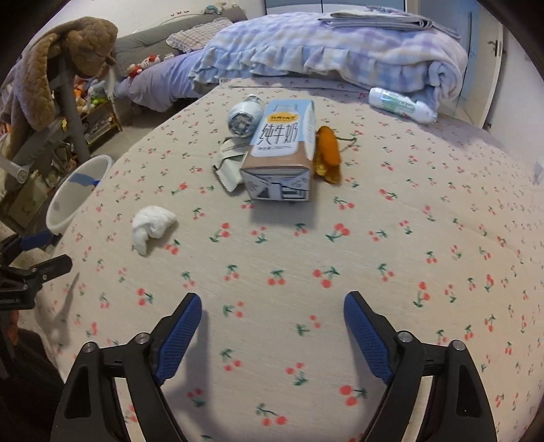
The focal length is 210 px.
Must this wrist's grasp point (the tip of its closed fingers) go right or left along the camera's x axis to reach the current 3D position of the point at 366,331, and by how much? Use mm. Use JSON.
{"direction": "right", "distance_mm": 41}

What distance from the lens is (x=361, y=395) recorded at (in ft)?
0.28

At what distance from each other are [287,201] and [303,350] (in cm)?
11.1

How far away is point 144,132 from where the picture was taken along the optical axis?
104.6cm

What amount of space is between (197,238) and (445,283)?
7.56 inches

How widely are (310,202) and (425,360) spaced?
0.14m

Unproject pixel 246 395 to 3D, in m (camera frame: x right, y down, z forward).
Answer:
(-0.015, 0.087, 0.092)

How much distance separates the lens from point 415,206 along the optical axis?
0.504 feet

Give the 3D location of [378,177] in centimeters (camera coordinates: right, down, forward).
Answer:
(10.0, -5.9, 17.6)

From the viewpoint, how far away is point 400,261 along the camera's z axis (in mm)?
129

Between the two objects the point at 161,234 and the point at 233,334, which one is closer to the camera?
the point at 233,334

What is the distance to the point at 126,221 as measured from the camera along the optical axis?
17.4 cm

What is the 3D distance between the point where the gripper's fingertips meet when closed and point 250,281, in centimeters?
1.9

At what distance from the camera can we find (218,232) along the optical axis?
0.16m

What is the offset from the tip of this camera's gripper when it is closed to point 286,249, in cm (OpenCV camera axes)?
(0.8, -3.0, 1.4)

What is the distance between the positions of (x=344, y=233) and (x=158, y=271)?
0.14 metres

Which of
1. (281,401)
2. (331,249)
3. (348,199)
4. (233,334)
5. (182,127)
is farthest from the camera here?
(182,127)

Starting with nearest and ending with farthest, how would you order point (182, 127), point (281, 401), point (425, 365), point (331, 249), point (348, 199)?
1. point (425, 365)
2. point (281, 401)
3. point (331, 249)
4. point (348, 199)
5. point (182, 127)

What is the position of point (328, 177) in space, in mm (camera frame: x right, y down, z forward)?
(48, -54, 173)

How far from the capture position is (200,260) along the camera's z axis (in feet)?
0.47

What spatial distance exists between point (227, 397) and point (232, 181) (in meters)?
0.16

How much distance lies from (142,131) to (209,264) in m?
1.46

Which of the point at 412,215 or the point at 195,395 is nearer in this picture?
the point at 195,395

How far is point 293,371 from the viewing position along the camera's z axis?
9.9 centimetres

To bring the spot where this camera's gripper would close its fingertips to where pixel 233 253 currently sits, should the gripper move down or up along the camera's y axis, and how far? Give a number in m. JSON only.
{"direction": "up", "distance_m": 0.026}

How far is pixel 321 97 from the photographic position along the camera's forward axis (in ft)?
0.97

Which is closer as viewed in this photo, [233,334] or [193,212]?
[233,334]
